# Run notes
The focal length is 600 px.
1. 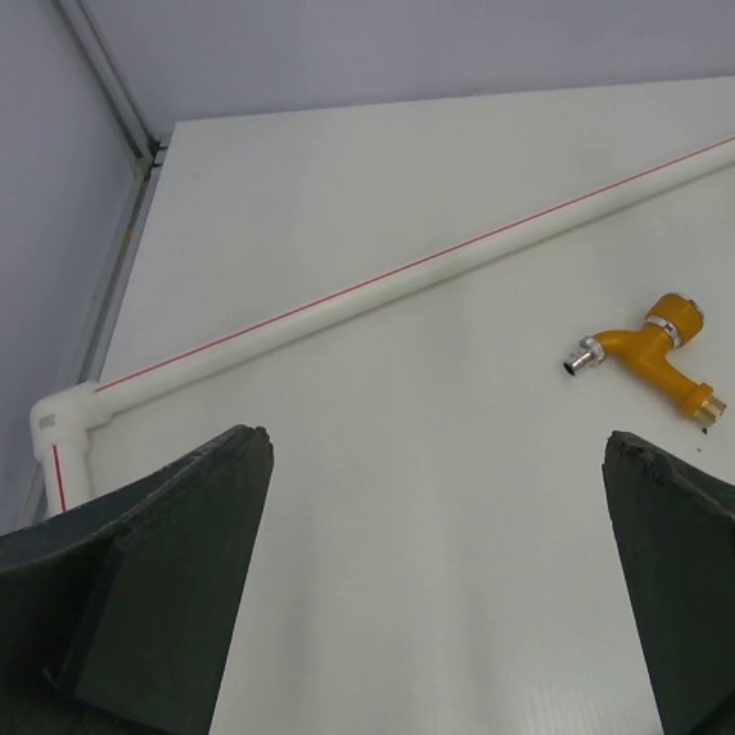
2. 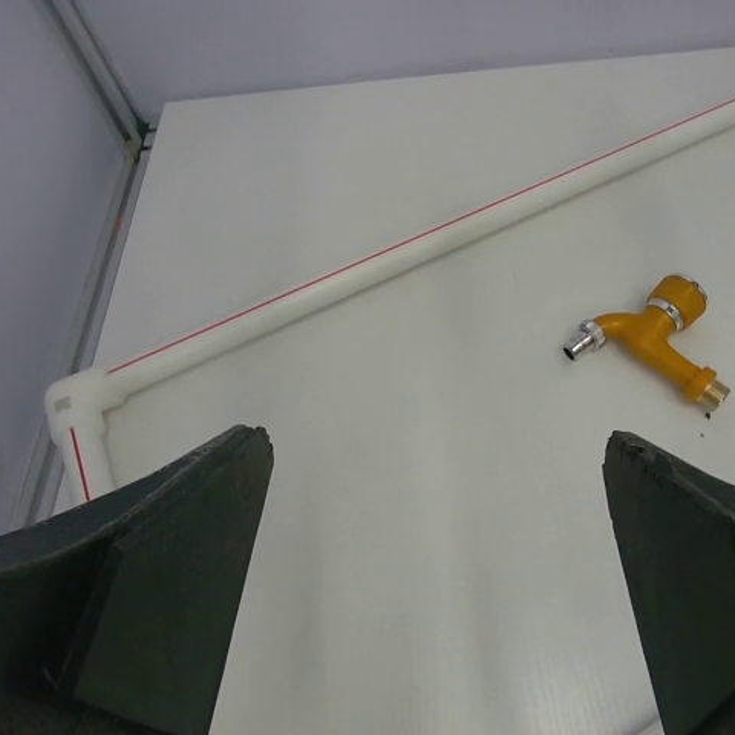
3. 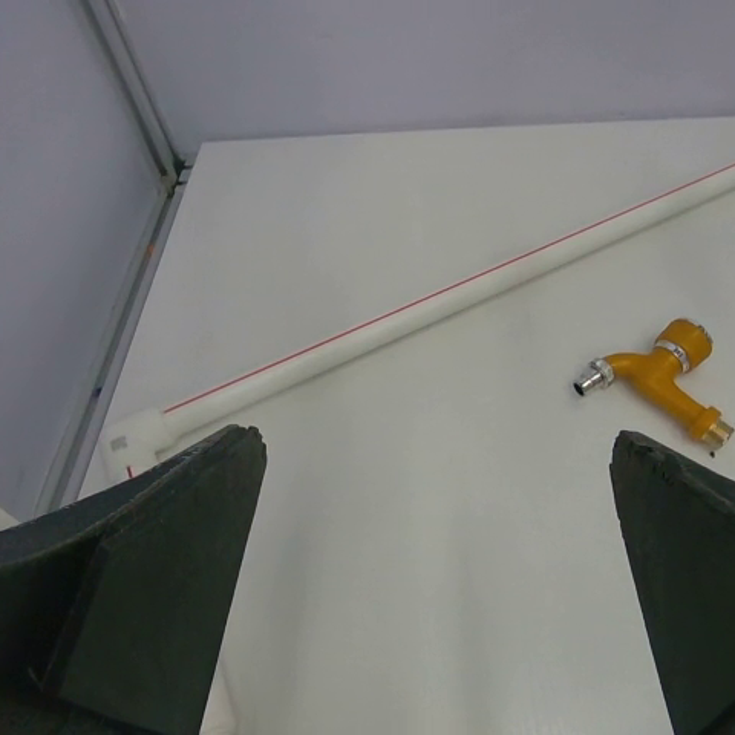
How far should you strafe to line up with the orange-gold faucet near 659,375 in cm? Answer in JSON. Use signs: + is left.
{"left_cm": -16}

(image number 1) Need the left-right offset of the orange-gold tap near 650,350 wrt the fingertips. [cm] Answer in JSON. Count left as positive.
{"left_cm": -15}

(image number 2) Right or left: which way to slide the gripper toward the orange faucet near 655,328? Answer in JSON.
{"result": "right"}

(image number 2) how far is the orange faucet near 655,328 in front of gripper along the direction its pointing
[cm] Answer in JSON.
{"result_cm": 22}

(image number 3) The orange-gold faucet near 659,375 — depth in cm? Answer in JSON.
{"result_cm": 45}

